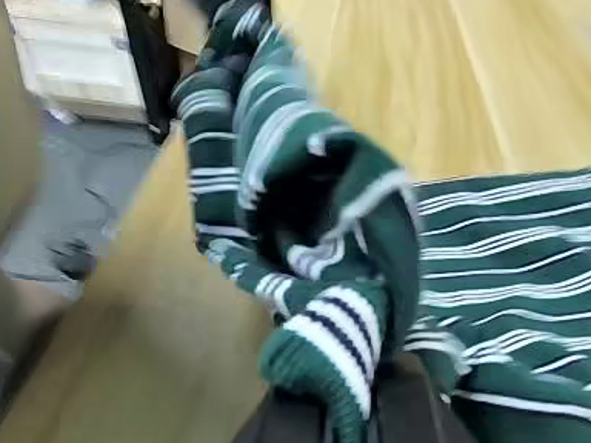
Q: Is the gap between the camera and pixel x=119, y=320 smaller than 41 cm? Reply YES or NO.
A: YES
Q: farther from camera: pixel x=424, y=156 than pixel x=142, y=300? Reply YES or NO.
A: YES
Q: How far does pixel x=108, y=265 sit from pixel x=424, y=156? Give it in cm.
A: 21.1
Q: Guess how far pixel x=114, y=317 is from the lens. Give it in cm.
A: 21.9
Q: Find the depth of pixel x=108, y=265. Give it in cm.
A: 24.7
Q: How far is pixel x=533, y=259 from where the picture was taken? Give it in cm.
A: 23.4
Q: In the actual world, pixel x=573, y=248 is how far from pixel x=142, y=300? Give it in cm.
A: 22.2
